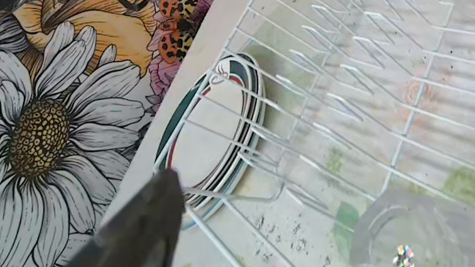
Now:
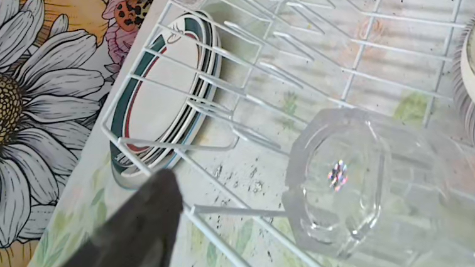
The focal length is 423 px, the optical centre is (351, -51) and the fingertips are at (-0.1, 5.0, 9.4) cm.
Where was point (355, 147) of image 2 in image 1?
[422, 234]
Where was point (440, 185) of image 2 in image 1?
out of view
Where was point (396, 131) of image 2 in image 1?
[459, 217]
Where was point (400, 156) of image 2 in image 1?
[467, 247]
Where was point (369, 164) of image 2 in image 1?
[438, 255]
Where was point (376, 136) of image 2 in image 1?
[443, 225]
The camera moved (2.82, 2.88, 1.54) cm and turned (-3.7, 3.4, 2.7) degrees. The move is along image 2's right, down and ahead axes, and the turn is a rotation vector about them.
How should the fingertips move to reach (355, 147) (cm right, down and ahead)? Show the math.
Same point in image 1: (422, 234)
Lens distortion: small
Without the rotation = (422, 234) rotated by (3.7, -3.4, -2.7) degrees = (406, 191)
Parallax in x = 406 - 355 = 51 px
Pixels from centre = 406 - 351 = 55 px
Depth = (focal length * move right - pixels from centre * move ahead) / parallax = (423 * 2.82 - 55 * 1.54) / 51 = (1192.86 - 84.7) / 51 = 1108.16 / 51 = 21.7 cm
Right of the camera ~ 0.2 cm
Down from the camera ~ 9.5 cm
Offset = (right, down, depth) - fingertips = (0.2, 9.5, 21.7) - (-0.1, 5.0, 9.4) = (0.3, 4.5, 12.3) cm
Would closing now pinch that exact spot? no
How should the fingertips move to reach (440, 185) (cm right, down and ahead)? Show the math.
Same point in image 1: out of view, so can't triangulate
Depth ~ 23.0 cm
Right of the camera ~ 4.9 cm
Down from the camera ~ 11.9 cm
Offset = (right, down, depth) - fingertips = (4.9, 11.9, 23.0) - (-0.1, 5.0, 9.4) = (5.0, 6.9, 13.6) cm
Would closing now pinch that exact spot? no
